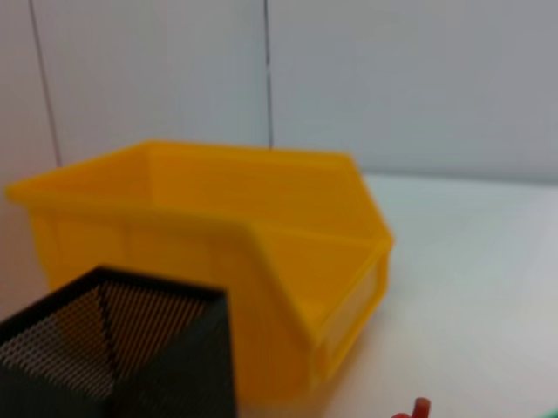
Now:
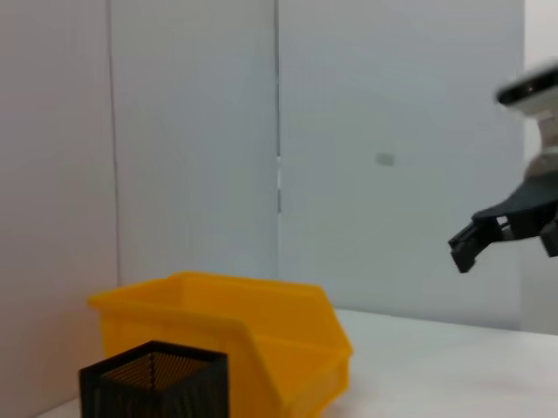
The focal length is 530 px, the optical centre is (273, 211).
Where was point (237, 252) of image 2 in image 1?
[217, 108]
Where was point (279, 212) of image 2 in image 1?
[266, 53]
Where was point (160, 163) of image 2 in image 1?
out of view
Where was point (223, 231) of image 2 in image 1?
[197, 81]
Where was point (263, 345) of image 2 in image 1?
[268, 237]
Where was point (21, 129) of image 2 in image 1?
out of view
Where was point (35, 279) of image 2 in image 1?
out of view
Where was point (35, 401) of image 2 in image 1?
out of view
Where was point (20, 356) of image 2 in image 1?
out of view
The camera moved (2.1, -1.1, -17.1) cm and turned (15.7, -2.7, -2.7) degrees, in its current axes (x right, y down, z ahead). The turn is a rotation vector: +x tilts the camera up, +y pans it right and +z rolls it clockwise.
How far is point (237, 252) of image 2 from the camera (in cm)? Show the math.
Same point in image 1: (217, 108)
Lens distortion: small
Without the rotation = (217, 108) rotated by (-15.7, 2.7, 2.7) degrees = (244, 253)
Disparity in x = 244 − 237 = 7 px, too small to triangulate
Estimated depth ≈ 83.0 cm
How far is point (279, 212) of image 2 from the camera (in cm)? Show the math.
Same point in image 1: (266, 53)
Lens distortion: small
Without the rotation = (266, 53) rotated by (-15.7, 2.7, 2.7) degrees = (295, 203)
Disparity in x = 295 − 279 = 16 px
Pixels from centre = 295 − 273 = 22 px
Depth = (focal length × move right − pixels from centre × move ahead) ÷ disparity = (530 × 2.1 − 22 × (-17.1)) ÷ 16 = (1113 − (-376.2)) ÷ 16 = 1489.2 ÷ 16 = 93.1 cm
